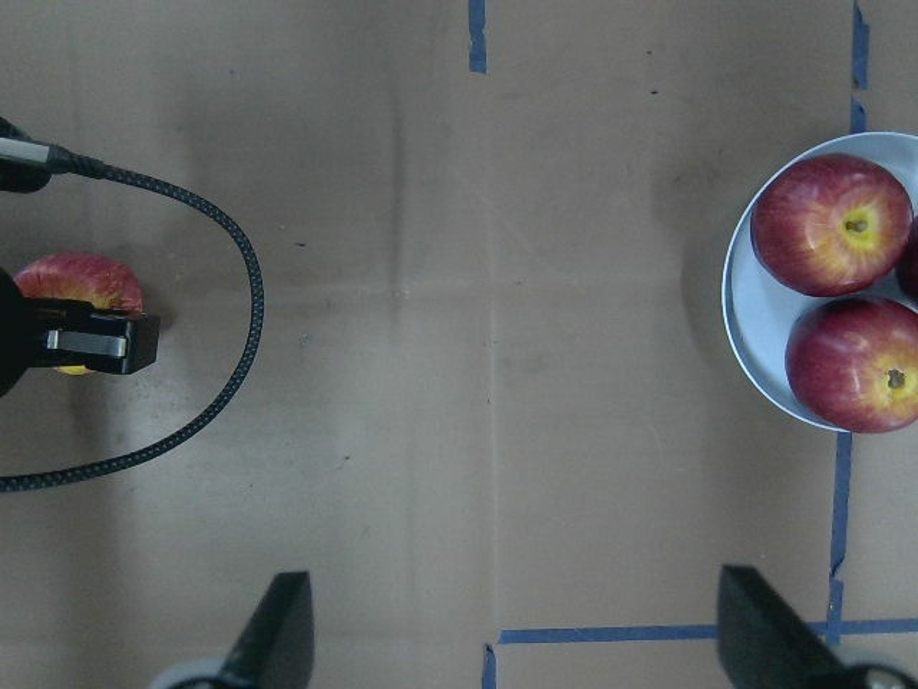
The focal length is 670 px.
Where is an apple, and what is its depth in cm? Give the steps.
Pixel: (834, 216)
Edges: (781, 174), (883, 275)
Span in the image = sqrt((883 - 781)^2 + (275 - 174)^2) = 144 px
Actual span ≈ 7.6 cm
Distance from the camera = focal length * actual span / span in the image = 670 * 7.6 / 144 = 35.4 cm
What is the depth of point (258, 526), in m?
0.442
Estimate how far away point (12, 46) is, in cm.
40.7
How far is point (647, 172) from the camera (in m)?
0.413
